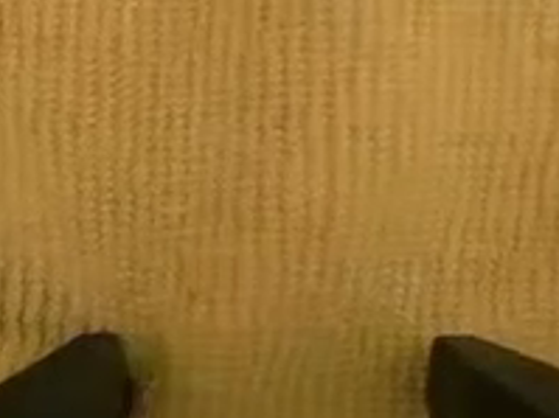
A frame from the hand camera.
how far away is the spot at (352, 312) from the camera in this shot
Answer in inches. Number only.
4.4
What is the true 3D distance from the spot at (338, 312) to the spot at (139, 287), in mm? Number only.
24
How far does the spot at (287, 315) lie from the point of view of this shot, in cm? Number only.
10.9
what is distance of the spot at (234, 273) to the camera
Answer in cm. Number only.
10.7
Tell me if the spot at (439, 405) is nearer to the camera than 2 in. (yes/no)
No
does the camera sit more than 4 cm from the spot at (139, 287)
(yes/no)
Yes
